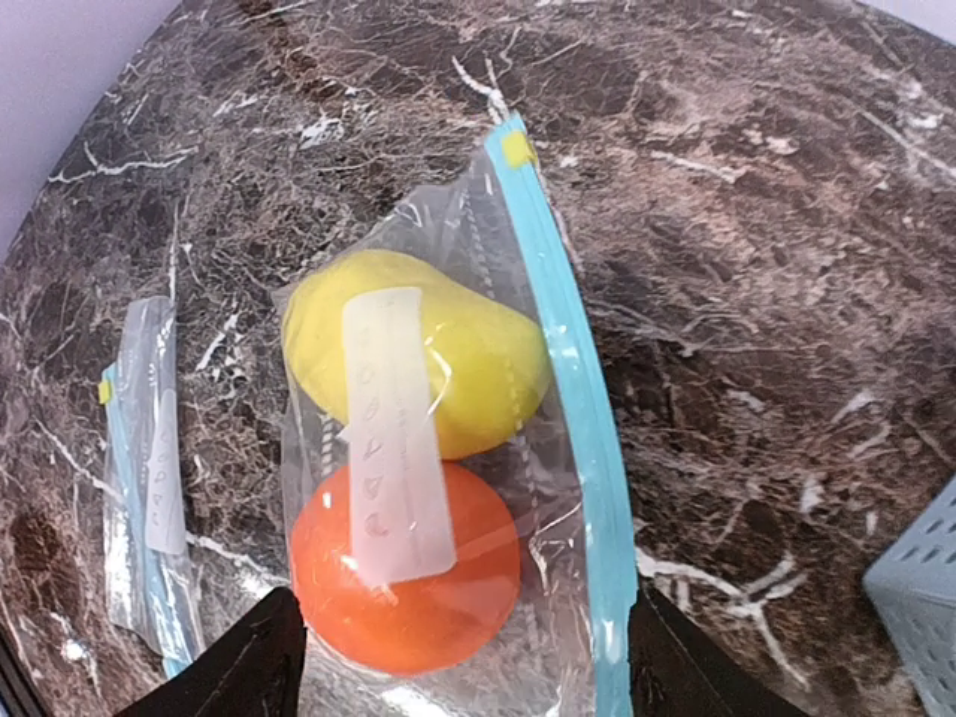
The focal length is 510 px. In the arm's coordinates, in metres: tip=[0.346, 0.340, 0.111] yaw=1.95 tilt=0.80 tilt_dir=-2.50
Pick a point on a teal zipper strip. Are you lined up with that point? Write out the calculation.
Teal zipper strip: pixel (583, 359)
Going straight down, the gripper lands at: (511, 590)
Error right in the picture ≈ 0.024 m
Error up in the picture ≈ 0.064 m
Picture right, in the arm's axes = (cos(yaw), sin(yaw)) = (cos(1.95), sin(1.95)) = (-0.370, 0.929)
Picture up, in the arm's axes = (-sin(yaw), cos(yaw)) = (-0.929, -0.370)
Move = error right × picture right + error up × picture up = 0.024 × (-0.370, 0.929) + 0.064 × (-0.929, -0.370) = (-0.068, -0.001) m
Goal = tip + move = (0.346, 0.340) + (-0.068, -0.001) = (0.278, 0.339) m
Length of the move = √((-0.068)² + (-0.001)²) = 0.068 m
Lined up (within 0.02 m)? 0.068 ≥ 0.02, so no
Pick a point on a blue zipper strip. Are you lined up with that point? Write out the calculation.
Blue zipper strip: pixel (135, 501)
Going straight down, the gripper lands at: (511, 590)
Error right in the picture ≈ -0.225 m
Error up in the picture ≈ 0.022 m
Picture right, in the arm's axes = (cos(yaw), sin(yaw)) = (cos(1.95), sin(1.95)) = (-0.370, 0.929)
Picture up, in the arm's axes = (-sin(yaw), cos(yaw)) = (-0.929, -0.370)
Move = error right × picture right + error up × picture up = -0.225 × (-0.370, 0.929) + 0.022 × (-0.929, -0.370) = (0.063, -0.217) m
Goal = tip + move = (0.346, 0.340) + (0.063, -0.217) = (0.409, 0.123) m
Length of the move = √(0.063² + (-0.217)²) = 0.226 m
Lined up (within 0.02 m)? 0.226 ≥ 0.02, so no
